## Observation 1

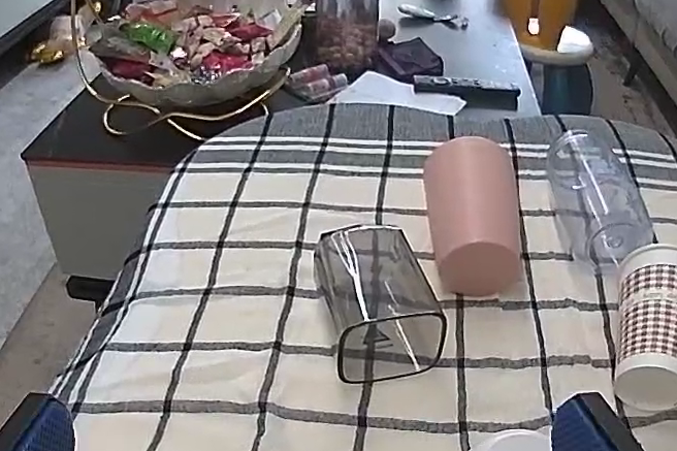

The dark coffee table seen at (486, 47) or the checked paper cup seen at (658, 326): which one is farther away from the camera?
the dark coffee table
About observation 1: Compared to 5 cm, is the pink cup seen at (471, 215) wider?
yes
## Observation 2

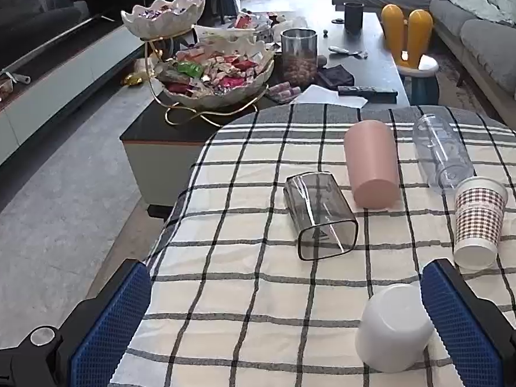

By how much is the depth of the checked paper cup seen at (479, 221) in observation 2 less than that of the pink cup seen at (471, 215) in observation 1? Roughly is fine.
8 cm
